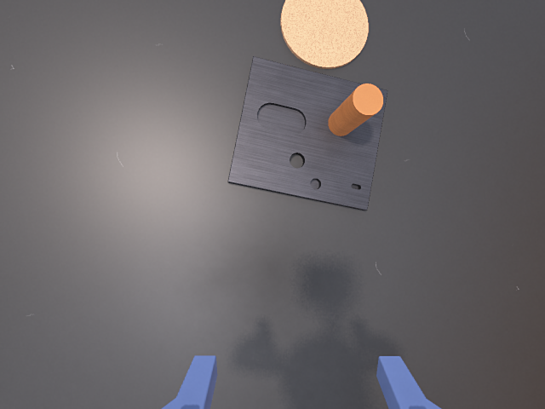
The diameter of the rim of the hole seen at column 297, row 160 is 15 mm.
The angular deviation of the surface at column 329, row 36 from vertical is 90°.
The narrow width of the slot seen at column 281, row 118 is 26 mm.
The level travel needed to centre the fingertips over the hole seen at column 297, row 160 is 124 mm.
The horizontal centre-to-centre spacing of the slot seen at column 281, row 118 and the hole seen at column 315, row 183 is 68 mm.
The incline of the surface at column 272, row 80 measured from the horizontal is 0°.
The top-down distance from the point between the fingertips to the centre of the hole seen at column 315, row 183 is 110 mm.
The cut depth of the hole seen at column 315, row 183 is 7 mm.
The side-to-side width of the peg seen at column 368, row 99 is 24 mm.
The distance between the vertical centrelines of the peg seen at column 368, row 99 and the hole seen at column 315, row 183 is 63 mm.
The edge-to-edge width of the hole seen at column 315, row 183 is 11 mm.
